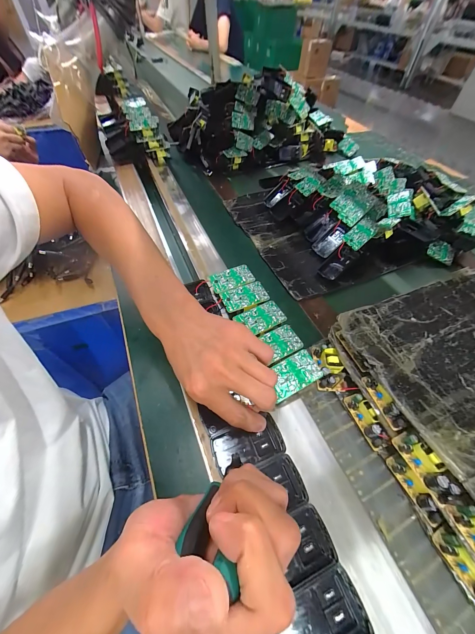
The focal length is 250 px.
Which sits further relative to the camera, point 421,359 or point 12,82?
point 12,82

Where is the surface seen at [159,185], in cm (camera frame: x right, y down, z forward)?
(-17.3, -29.1, 54.7)

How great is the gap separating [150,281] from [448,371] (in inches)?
13.74

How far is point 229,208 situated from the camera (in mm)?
584

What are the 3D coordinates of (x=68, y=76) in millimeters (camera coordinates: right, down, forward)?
(-361, -512, 527)

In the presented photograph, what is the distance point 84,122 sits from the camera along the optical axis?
0.587 meters

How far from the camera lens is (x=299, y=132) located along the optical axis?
0.718 m

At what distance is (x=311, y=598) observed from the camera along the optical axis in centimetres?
19.7

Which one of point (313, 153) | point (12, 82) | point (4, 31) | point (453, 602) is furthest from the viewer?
point (4, 31)

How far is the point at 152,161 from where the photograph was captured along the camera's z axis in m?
0.615

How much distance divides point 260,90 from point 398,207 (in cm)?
47.3

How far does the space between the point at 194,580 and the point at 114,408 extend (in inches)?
16.49

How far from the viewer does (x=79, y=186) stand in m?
0.282

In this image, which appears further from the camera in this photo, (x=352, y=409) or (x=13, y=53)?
(x=13, y=53)

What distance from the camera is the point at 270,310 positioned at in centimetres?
32.9

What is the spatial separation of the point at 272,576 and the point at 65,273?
54.1 centimetres

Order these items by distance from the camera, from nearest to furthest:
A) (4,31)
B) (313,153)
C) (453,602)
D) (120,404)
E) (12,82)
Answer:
(453,602) < (120,404) < (313,153) < (12,82) < (4,31)

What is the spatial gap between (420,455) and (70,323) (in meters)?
0.552

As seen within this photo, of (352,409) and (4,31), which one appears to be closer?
(352,409)

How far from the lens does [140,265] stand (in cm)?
27.7

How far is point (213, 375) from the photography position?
0.208 meters

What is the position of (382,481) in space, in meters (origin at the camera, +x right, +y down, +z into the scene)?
(0.161, 0.182, 0.274)

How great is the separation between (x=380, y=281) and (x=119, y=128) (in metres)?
0.687
